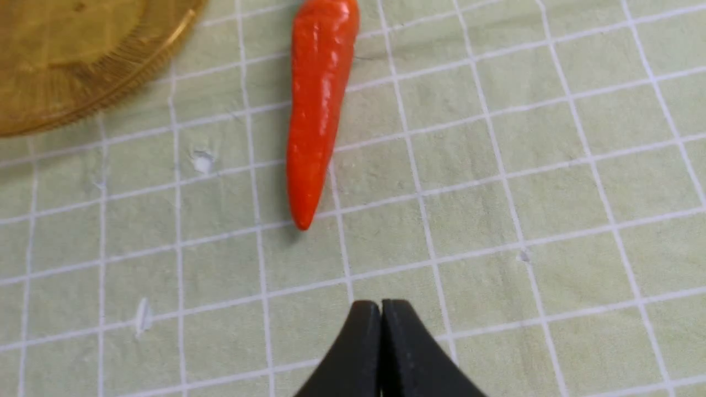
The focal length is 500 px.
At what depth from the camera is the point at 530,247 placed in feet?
0.877

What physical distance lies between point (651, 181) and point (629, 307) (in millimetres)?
70

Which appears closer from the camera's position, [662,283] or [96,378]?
[662,283]

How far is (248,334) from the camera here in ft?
0.896

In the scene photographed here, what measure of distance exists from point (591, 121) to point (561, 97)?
0.022 m

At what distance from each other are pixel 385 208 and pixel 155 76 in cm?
18.3

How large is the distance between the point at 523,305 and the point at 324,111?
5.93 inches

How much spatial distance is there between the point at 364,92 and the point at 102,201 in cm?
17.6

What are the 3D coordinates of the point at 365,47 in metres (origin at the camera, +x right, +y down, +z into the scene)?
(0.001, -0.103, 0.322)

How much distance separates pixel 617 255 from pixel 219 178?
0.228 metres

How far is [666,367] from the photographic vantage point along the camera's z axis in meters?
0.242

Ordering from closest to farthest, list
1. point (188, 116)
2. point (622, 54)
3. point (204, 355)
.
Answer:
point (204, 355) < point (622, 54) < point (188, 116)

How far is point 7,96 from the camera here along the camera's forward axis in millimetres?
347

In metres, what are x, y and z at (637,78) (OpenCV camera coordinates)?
(0.158, -0.075, 0.290)

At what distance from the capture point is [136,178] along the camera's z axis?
0.313m

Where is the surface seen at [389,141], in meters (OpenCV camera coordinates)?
(0.015, -0.039, 0.298)

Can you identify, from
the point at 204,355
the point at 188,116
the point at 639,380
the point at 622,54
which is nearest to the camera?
the point at 639,380

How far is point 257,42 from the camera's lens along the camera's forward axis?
33.7 centimetres

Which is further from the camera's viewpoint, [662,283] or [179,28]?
[179,28]

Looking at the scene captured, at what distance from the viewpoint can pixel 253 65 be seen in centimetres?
33.1

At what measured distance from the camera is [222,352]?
0.272m

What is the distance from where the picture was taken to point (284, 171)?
301 mm

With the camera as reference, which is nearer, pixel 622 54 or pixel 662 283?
pixel 662 283
